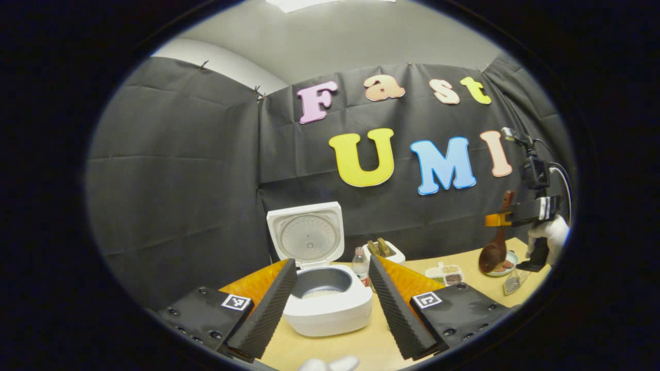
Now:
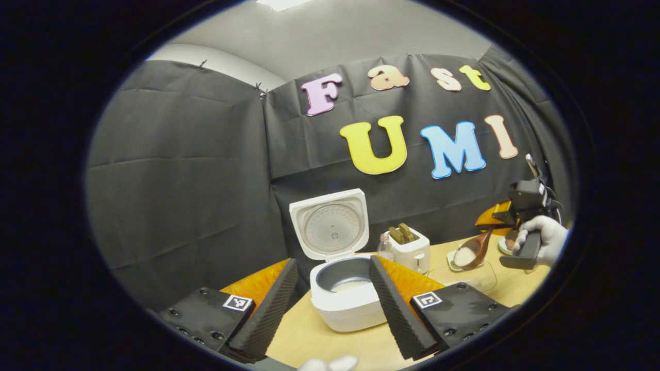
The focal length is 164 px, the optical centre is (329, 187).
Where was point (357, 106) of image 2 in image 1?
[349, 116]
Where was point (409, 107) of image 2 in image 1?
[401, 119]
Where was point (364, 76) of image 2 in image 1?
[360, 85]
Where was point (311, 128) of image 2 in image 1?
[302, 135]
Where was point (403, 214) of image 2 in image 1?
[385, 228]
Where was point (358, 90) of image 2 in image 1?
[352, 100]
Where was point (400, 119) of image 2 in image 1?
[390, 132]
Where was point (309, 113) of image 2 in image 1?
[301, 121]
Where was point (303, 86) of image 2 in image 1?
[299, 93]
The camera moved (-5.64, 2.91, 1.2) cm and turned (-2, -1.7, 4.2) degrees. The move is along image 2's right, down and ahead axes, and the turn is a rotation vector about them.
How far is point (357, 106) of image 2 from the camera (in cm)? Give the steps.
Match in image 1: (349, 116)
Lens distortion: too large to triangulate
Depth ≈ 85.6 cm
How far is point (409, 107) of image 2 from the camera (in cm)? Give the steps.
Match in image 1: (401, 119)
Lens distortion: too large to triangulate
Depth ≈ 73.9 cm
